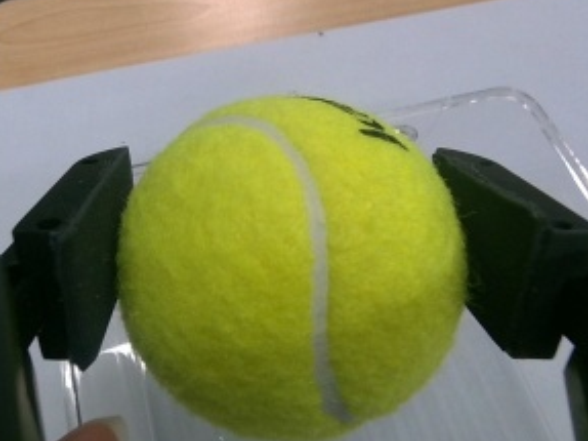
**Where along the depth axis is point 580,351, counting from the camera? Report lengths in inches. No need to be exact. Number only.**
3

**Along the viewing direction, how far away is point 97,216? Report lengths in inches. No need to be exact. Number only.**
3

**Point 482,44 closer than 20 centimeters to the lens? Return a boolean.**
false

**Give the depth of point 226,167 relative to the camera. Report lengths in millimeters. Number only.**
78

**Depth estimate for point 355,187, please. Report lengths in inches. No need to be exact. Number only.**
3

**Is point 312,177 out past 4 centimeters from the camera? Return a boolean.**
true

